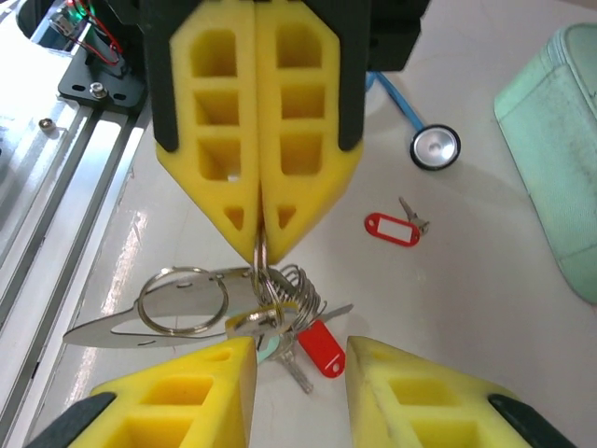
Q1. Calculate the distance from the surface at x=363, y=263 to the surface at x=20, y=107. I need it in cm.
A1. 31.7

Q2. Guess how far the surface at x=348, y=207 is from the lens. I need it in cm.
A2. 32.2

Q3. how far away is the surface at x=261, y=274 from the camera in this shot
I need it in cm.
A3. 9.8

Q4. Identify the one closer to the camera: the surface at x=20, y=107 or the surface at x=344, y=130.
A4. surface at x=344, y=130

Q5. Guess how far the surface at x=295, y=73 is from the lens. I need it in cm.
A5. 8.5

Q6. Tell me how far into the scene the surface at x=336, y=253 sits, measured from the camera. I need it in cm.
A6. 30.2

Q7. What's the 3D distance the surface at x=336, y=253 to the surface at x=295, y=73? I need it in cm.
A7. 22.7

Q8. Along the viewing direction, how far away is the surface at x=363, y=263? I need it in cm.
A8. 30.3

